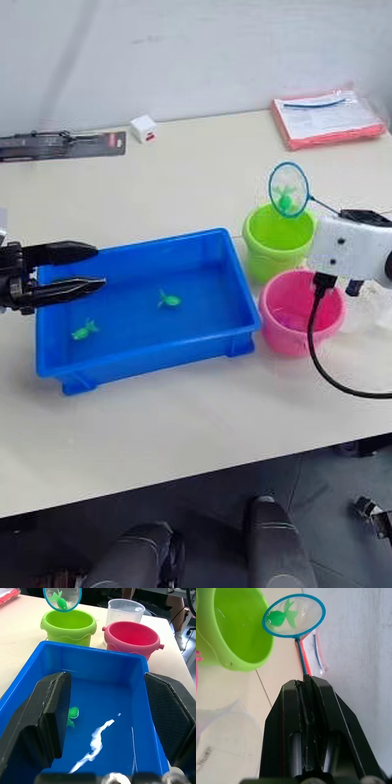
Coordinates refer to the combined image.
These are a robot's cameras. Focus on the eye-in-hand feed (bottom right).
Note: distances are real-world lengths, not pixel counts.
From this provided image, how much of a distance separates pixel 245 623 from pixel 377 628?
538mm

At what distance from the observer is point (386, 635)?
58.3 centimetres

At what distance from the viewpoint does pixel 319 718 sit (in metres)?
0.065

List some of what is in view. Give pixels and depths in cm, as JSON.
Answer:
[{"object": "green fish", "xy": [280, 616], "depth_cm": 19.4}]

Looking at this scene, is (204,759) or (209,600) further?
(204,759)

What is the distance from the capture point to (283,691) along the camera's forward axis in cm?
7.3

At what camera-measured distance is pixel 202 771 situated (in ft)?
0.696

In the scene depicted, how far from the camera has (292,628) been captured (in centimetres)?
18.6

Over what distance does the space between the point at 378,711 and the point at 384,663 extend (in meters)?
0.255

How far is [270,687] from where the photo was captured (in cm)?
38.3

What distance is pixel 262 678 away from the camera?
1.172ft

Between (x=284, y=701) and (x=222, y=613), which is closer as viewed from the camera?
(x=284, y=701)

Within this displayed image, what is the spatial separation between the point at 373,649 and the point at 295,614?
571 millimetres

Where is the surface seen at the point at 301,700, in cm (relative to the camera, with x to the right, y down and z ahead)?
(0.4, 0.7, 7.4)

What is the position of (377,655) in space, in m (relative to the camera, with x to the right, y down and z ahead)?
(0.340, -0.123, 0.654)

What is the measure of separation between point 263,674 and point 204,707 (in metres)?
0.165

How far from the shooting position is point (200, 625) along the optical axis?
0.142 m

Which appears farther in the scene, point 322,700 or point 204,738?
point 204,738
